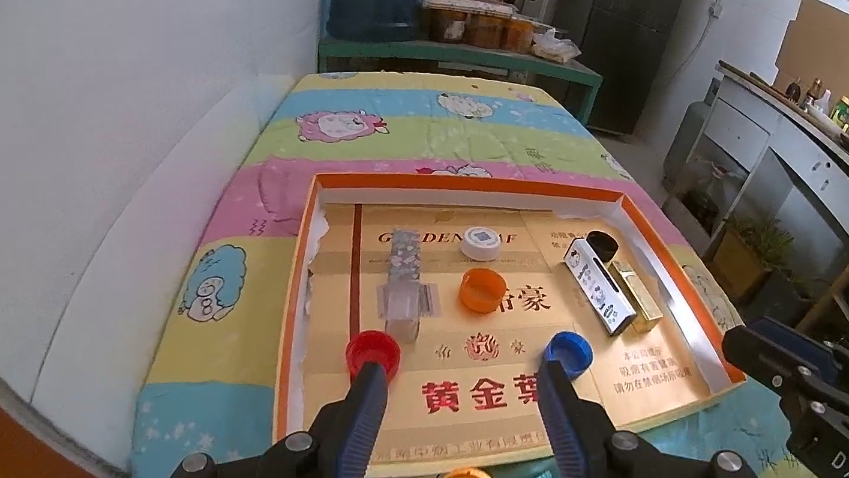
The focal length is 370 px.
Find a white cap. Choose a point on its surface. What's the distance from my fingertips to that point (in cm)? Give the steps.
Where the fingertips would meet: at (463, 370), depth ≈ 13.1 cm
White cap: at (480, 243), depth ≈ 27.7 cm
Ahead = object depth - fingertip depth = 27.7 - 13.1 = 14.6 cm
Right of the fingertips ≈ 1.3 cm
Down from the fingertips ≈ -5.8 cm
Straight-line distance = √(ahead² + right² + down²) = √(14.6² + 1.3² + (-5.8)²) = 15.8 cm
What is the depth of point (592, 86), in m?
0.957
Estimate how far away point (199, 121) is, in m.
0.243
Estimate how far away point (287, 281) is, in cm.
23.9
